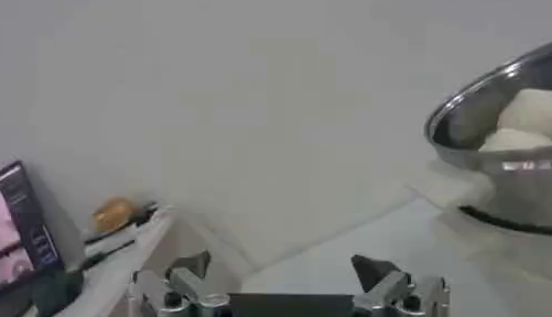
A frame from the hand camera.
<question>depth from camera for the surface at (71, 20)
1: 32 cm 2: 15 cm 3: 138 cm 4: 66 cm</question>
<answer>4</answer>
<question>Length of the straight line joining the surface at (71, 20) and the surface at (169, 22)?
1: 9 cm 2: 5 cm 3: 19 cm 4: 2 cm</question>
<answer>3</answer>
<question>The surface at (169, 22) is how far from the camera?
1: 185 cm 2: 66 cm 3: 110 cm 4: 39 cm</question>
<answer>2</answer>
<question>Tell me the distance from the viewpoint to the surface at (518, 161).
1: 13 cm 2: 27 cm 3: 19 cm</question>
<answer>2</answer>
